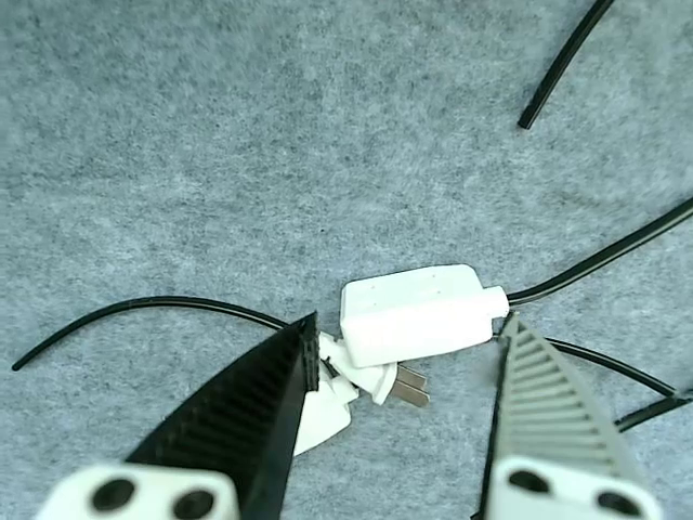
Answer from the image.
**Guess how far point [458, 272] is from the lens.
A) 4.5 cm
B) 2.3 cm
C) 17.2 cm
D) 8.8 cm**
C

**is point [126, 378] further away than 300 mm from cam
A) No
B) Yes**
A

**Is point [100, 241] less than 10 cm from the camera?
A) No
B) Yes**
A

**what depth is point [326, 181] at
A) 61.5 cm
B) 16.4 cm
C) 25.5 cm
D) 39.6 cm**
B

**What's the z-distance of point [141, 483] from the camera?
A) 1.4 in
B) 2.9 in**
B

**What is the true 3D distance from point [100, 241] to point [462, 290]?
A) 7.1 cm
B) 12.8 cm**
B

